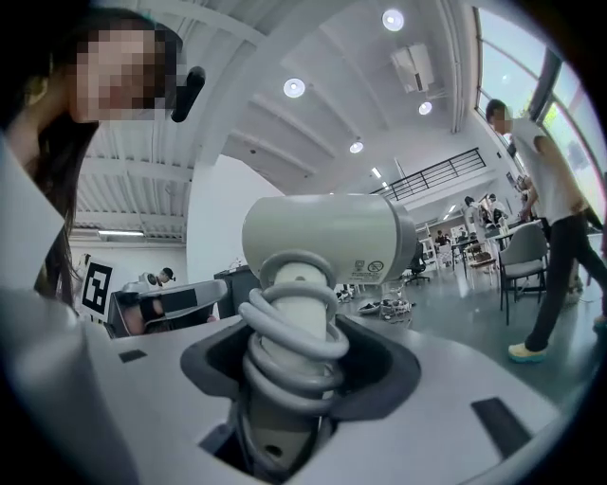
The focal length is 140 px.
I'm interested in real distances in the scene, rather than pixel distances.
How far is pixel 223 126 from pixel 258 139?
4.377 metres

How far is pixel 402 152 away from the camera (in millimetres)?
4277

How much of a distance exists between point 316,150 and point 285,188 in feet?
7.802

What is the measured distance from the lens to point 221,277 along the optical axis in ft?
4.953

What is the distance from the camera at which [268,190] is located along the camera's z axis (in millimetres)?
3182

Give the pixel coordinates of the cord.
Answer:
(285, 350)

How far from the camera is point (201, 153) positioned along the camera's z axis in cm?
131.3

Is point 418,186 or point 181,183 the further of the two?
point 418,186

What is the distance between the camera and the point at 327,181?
661.3cm

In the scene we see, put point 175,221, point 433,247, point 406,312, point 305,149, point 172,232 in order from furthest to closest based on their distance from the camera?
point 305,149, point 433,247, point 172,232, point 175,221, point 406,312

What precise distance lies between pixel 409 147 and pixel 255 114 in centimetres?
565.3

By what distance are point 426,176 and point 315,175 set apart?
196.58 inches

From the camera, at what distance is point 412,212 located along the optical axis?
14.482 ft

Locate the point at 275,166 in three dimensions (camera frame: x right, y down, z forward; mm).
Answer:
(-1071, -3357, 5611)

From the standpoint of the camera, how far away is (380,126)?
423.4 centimetres

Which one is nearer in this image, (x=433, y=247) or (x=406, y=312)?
(x=406, y=312)

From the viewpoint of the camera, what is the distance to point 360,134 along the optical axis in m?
4.647

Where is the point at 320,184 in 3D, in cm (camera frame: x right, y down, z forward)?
(98.6, -306.7, 688.0)
